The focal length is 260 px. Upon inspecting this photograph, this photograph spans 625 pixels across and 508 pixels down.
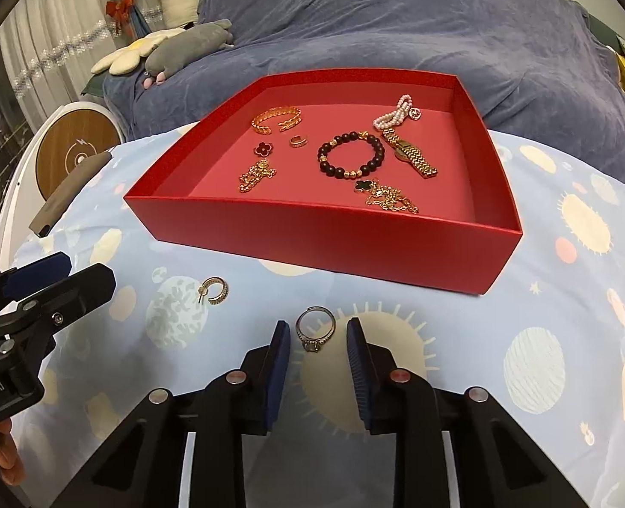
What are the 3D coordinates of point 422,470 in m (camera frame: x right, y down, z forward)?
(0.025, 0.049, 0.040)

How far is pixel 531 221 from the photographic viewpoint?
0.142 meters

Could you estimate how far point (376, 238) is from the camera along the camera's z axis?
0.112 meters

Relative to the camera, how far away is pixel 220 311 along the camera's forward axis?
14.3 centimetres

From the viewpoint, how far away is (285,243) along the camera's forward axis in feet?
0.453

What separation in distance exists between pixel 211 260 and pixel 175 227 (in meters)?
0.036

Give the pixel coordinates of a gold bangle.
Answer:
(276,118)

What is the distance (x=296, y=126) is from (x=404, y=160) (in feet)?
0.436

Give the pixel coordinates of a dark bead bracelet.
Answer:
(351, 156)

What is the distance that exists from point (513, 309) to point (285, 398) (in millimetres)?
129

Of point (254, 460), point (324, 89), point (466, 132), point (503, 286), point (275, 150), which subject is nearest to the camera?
point (254, 460)

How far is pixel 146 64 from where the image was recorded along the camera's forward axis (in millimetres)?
745

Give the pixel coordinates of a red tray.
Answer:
[317, 242]

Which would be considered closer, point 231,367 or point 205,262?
point 231,367

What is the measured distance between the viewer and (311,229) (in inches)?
4.78

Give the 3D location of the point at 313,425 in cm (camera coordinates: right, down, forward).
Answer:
(0.0, 7.6, 10.0)

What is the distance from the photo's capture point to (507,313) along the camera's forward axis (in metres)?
0.112

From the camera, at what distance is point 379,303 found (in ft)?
0.429

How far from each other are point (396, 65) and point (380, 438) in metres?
0.715

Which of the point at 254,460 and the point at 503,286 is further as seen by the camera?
the point at 503,286

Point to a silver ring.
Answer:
(315, 329)

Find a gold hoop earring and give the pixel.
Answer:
(215, 289)
